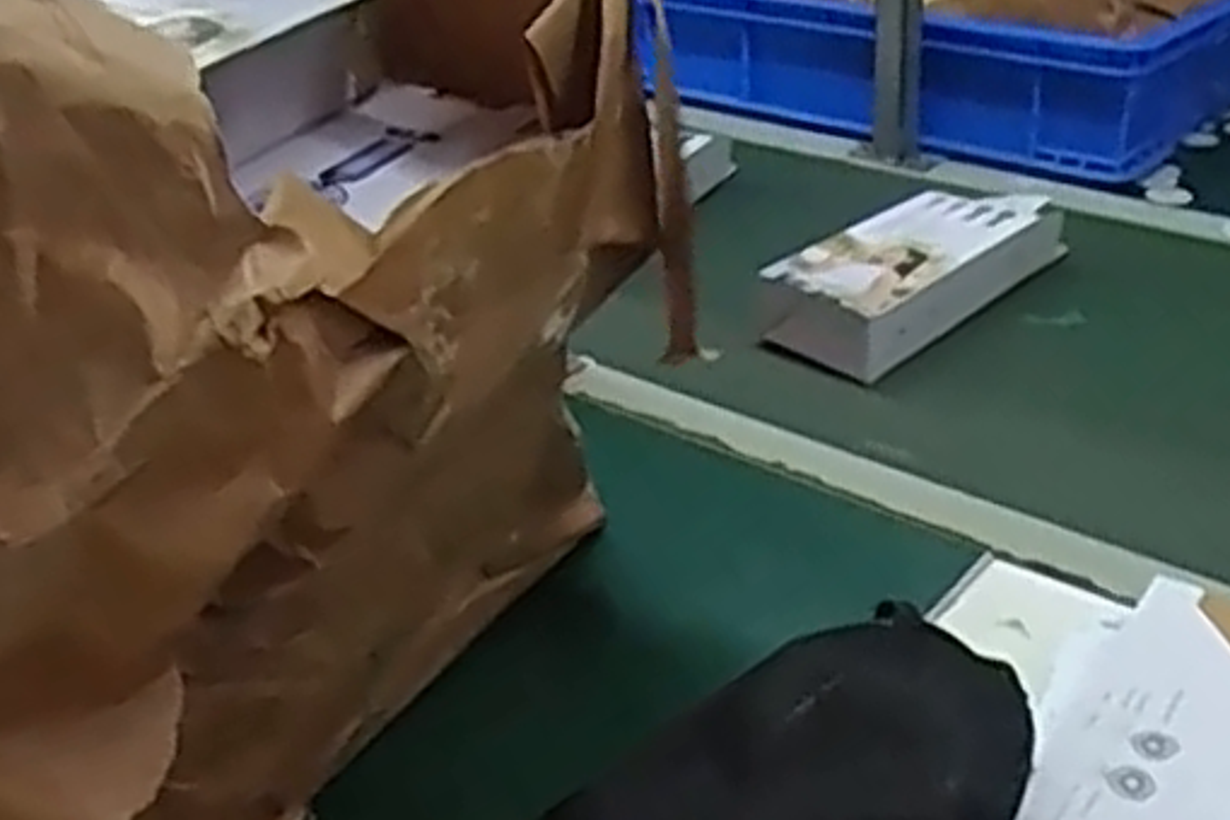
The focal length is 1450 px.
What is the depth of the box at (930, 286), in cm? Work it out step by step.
Opposite edges: (768, 346), (1051, 204)
True size ≈ 21.8 cm
Apparent size = √((1051 - 768)² + (346 - 204)²) = 317 px
Depth = focal length × true size / apparent size = 1450 × 21.8 / 317 = 99.7 cm
